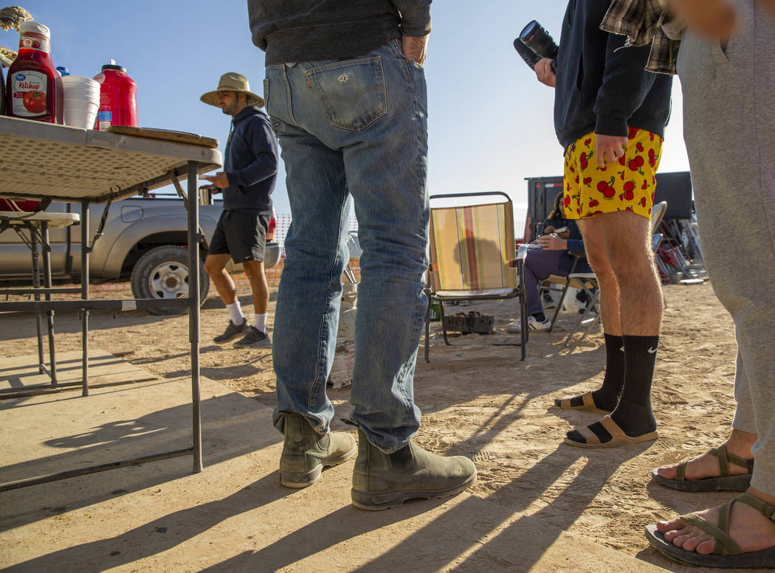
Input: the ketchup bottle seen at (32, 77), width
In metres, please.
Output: About 0.12 m.
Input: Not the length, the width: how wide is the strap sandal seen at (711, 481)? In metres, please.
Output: About 0.09 m.
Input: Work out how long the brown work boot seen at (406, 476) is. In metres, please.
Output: About 0.27 m.
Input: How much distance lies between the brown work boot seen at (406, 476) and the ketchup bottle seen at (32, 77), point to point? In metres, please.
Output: About 1.28 m.
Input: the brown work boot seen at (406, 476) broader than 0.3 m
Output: No.
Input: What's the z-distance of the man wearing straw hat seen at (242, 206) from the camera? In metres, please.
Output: About 4.01 m.
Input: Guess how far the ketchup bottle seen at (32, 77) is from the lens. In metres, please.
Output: About 1.72 m.
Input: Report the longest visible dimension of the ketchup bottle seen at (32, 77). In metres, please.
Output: About 0.23 m.
